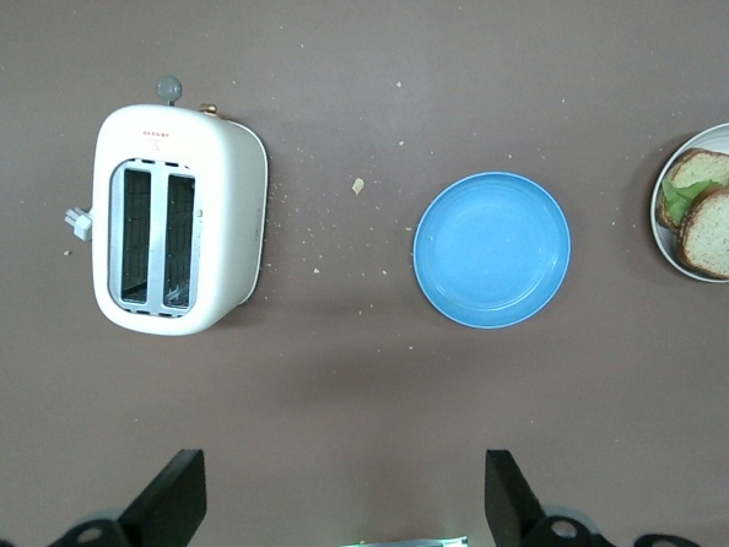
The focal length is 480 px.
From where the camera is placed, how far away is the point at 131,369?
65.7cm

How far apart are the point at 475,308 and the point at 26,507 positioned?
28.07 inches

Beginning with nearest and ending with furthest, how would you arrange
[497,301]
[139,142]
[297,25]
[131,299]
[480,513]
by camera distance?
1. [139,142]
2. [131,299]
3. [297,25]
4. [497,301]
5. [480,513]

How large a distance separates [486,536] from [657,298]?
424 mm

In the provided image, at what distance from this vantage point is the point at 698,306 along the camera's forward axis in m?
0.624

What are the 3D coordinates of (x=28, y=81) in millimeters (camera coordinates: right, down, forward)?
(-409, -234, 589)

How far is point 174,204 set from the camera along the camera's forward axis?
46.9 cm

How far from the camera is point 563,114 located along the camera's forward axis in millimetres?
582

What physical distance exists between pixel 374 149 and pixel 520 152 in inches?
7.21

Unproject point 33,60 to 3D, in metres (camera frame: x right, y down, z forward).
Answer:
(-0.399, -0.257, 0.584)

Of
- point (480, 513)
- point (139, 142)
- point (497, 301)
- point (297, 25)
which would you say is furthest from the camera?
point (480, 513)

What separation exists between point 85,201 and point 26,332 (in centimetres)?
20.3

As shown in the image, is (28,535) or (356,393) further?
(28,535)

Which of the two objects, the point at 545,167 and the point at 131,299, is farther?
the point at 545,167

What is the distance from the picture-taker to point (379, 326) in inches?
25.13

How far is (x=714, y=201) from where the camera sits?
52.9cm

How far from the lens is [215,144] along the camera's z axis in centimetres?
44.4

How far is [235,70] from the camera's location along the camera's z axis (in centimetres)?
58.1

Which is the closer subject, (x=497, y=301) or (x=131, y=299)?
(x=131, y=299)

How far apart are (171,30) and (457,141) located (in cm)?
36.9

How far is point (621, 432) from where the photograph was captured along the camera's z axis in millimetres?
661

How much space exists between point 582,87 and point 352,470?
1.952 feet

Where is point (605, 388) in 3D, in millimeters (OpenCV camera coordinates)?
(336, 160, 649)
